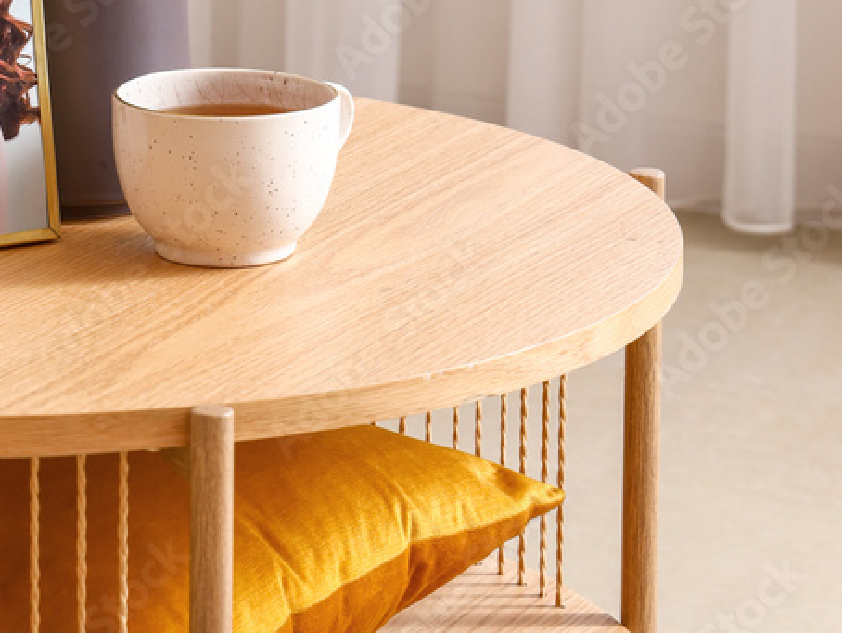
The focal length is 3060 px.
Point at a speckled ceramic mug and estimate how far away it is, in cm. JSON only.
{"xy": [227, 160], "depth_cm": 136.0}
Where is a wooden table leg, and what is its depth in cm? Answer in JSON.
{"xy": [644, 555], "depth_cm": 152.1}
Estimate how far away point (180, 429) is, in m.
1.222
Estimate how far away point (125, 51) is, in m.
1.473
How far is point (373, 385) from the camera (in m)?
1.241
